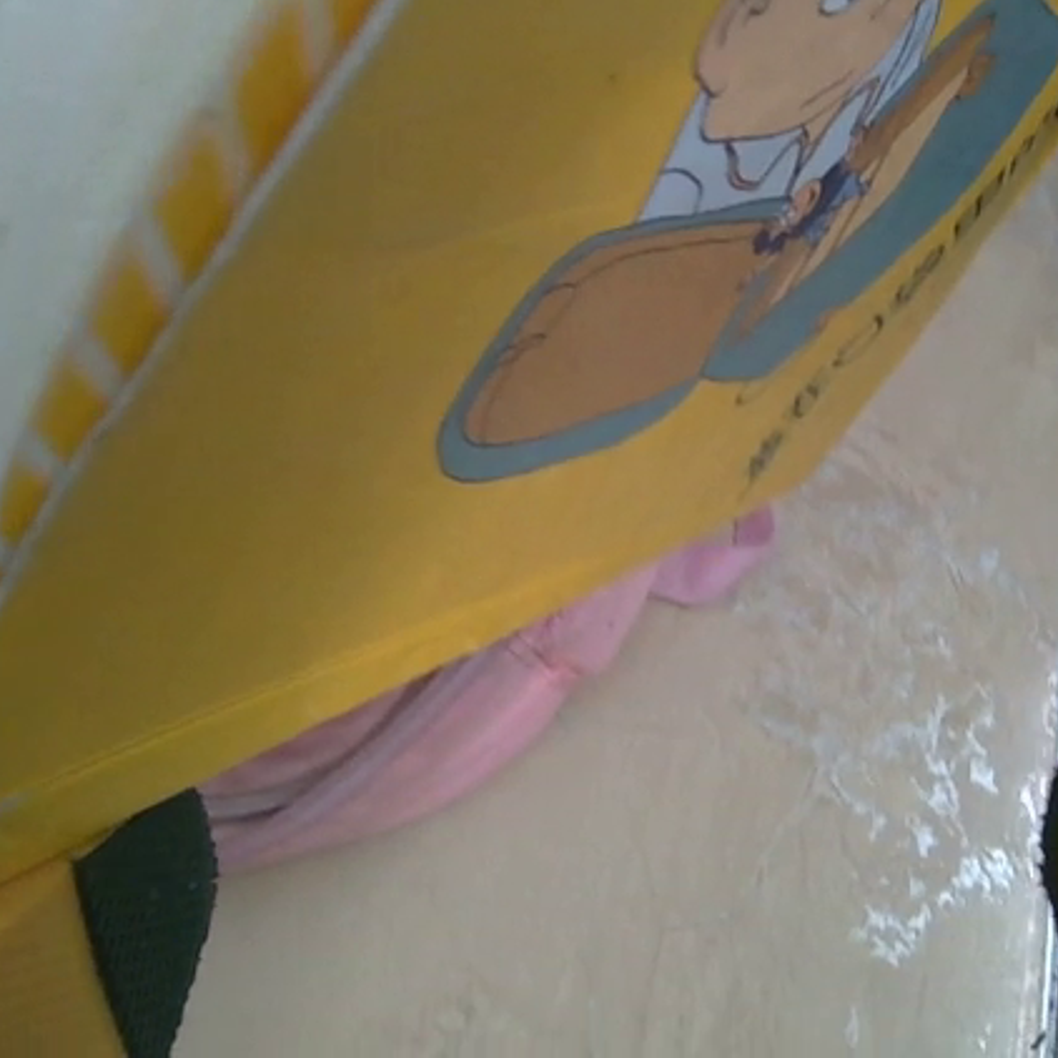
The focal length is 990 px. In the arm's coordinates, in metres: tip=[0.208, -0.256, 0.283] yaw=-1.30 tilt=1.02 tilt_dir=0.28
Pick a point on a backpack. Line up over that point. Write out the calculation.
Backpack: at (445, 720)
Where the gripper would land: (645, 1002)
Offset right in the picture ≈ -0.065 m
Offset up in the picture ≈ 0.079 m
Picture right, in the arm's axes = (cos(yaw), sin(yaw)) = (cos(-1.30), sin(-1.30)) = (0.267, -0.964)
Picture up, in the arm's axes = (-sin(yaw), cos(yaw)) = (0.964, 0.267)
Move = offset right * picture right + offset up * picture up = -0.065 * (0.267, -0.964) + 0.079 * (0.964, 0.267) = (0.059, 0.084) m
Goal = tip + move = (0.208, -0.256) + (0.059, 0.084) = (0.267, -0.172) m
Length of the move = sqrt(0.059^2 + 0.084^2) = 0.103 m
Lined up before the move (within 0.02 m)? 0.103 >= 0.02, so no
